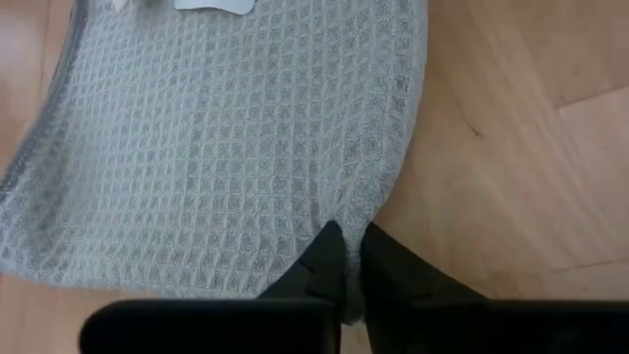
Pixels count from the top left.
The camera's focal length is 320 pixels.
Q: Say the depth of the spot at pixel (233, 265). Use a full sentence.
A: The distance from the camera to the spot at pixel (233, 265) is 4.8 in.
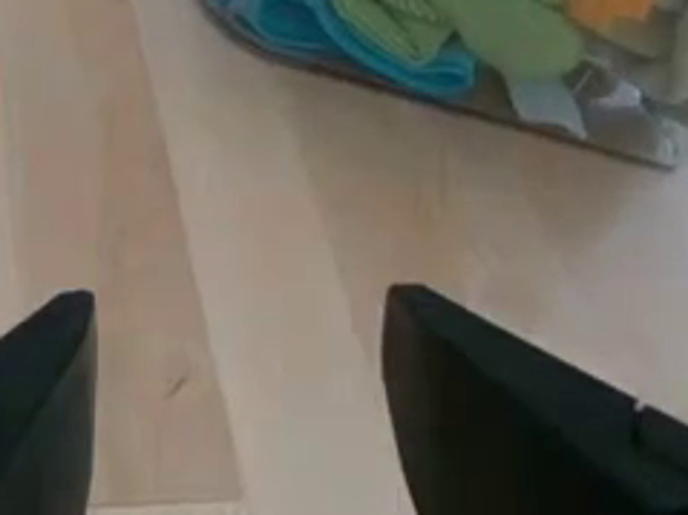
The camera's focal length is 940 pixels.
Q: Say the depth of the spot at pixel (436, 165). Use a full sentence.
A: The distance from the camera to the spot at pixel (436, 165) is 12.9 in.
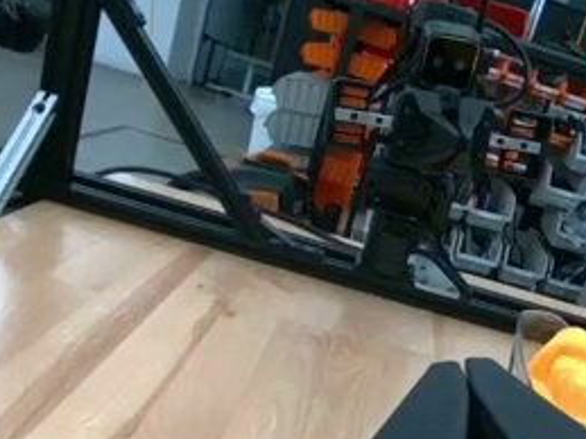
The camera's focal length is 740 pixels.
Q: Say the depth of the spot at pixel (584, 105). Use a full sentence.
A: The distance from the camera to the spot at pixel (584, 105) is 86.3 in.
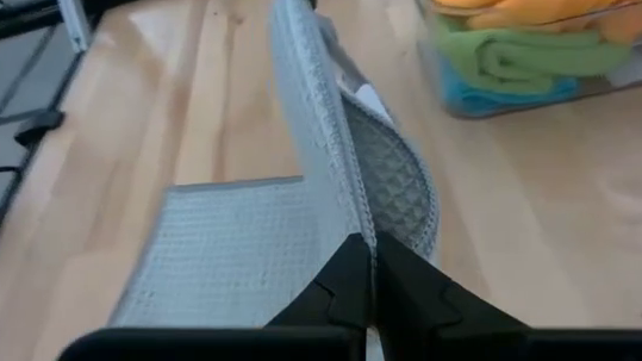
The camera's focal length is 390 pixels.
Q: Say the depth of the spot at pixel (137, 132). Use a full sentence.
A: The distance from the camera to the spot at pixel (137, 132) is 16.4 in.
